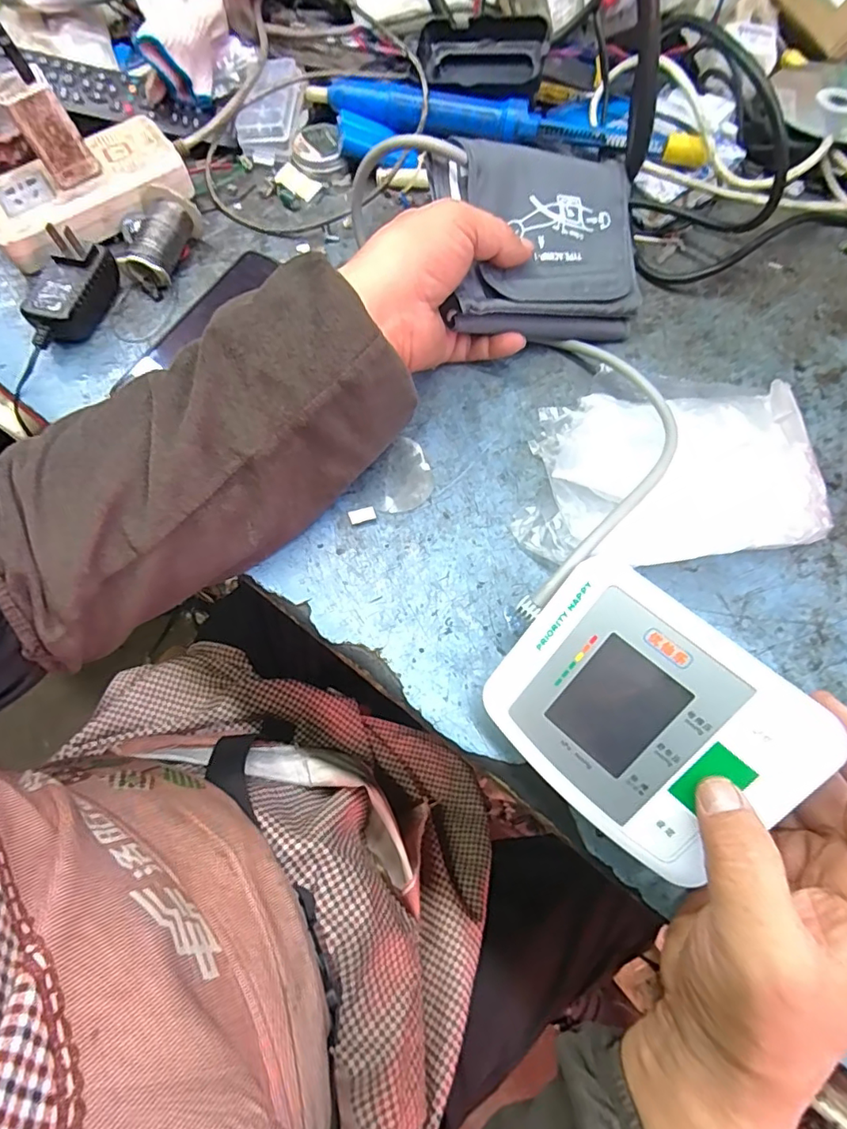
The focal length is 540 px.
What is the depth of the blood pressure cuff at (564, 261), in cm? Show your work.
Edge pixels: (431, 198), (628, 198)
Actual span ~ 13.5 cm
Apparent span = 628 - 431 = 197 px
Distance = focal length * actual span / apparent span = 540 * 13.5 / 197 = 37.0 cm
